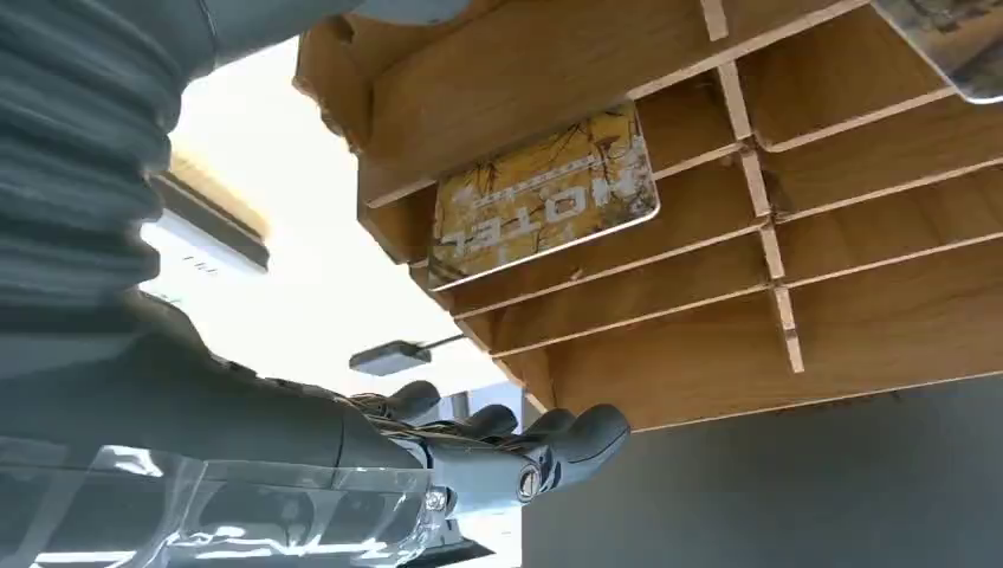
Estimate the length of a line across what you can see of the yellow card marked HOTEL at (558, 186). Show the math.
Real span ≈ 5.4 cm
Endpoints: (432, 230), (647, 156)
Span in the image = √((647 - 432)² + (230 - 156)²) = 227 px
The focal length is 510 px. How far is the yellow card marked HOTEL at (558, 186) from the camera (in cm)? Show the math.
Distance from the camera = focal length × real span / span in the image = 510 × 5.4 / 227 = 12.1 cm
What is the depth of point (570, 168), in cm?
11.7
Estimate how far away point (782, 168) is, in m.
0.144
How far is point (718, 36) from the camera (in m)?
0.110
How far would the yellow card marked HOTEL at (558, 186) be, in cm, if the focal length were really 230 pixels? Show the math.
Distance from the camera = focal length × real span / span in the image = 230 × 5.4 / 227 = 5.5 cm
